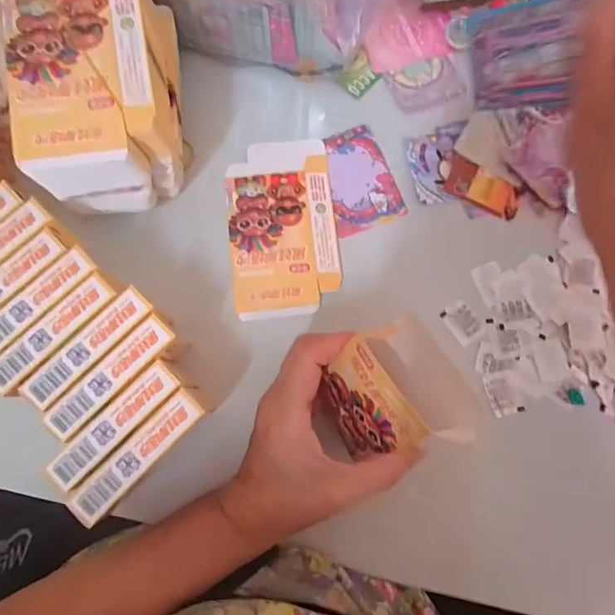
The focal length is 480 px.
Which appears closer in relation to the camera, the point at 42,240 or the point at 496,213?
the point at 42,240

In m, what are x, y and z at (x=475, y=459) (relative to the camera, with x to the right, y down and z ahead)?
(0.124, 0.112, 0.361)

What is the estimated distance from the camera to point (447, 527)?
360mm

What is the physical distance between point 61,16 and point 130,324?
19.3cm

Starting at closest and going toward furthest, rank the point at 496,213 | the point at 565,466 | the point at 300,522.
the point at 300,522
the point at 565,466
the point at 496,213

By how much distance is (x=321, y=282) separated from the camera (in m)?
0.370

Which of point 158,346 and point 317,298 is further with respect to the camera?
point 317,298

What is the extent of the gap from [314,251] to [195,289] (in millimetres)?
96

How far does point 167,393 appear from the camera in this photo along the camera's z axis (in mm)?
288

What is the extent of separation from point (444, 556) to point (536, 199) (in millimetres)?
285

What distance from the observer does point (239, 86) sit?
40.5cm

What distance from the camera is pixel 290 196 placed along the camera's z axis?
15.15 inches

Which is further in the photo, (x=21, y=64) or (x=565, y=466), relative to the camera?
(x=565, y=466)

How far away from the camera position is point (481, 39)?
0.317 meters

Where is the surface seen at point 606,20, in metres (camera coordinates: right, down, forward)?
(0.157, -0.151, 0.255)

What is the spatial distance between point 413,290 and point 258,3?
236 mm

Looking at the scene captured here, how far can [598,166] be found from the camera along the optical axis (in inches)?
10.40

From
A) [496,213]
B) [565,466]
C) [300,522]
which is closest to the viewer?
[300,522]

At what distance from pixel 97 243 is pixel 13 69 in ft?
0.422

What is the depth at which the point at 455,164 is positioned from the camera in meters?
0.398

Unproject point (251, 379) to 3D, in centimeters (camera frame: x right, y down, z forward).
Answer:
(-4.2, 5.3, 35.9)

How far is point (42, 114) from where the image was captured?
0.923ft

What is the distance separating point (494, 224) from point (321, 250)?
143 millimetres
